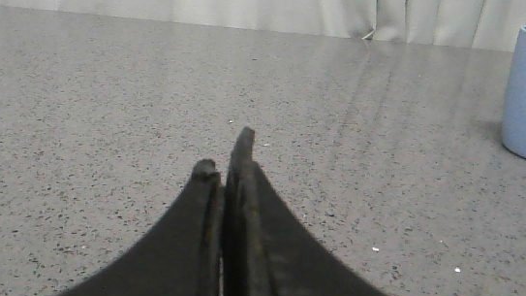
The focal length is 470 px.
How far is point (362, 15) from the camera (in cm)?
79.3
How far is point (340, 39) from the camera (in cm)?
79.2
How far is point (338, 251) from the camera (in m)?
0.27
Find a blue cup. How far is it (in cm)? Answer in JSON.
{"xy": [523, 95], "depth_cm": 39.7}
